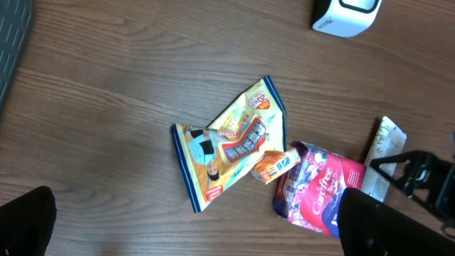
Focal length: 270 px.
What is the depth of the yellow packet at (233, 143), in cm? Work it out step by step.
Physical size ≈ 19.4 cm
Edge pixels: (181, 171), (285, 116)
Size in the image = √((285 − 181)² + (171 − 116)²) = 118 px
Distance = focal length × physical size / size in the image = 270 × 19.4 / 118 = 44.4 cm
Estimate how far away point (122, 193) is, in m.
0.439
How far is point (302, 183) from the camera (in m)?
0.436
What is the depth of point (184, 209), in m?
0.456
